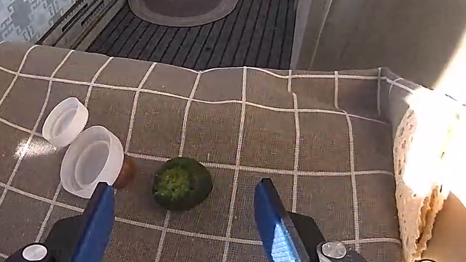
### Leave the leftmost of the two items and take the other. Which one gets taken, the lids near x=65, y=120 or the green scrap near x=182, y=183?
The green scrap

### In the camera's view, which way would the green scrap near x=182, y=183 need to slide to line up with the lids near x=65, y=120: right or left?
Left

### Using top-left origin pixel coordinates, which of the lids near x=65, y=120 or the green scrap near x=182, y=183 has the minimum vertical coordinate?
The lids

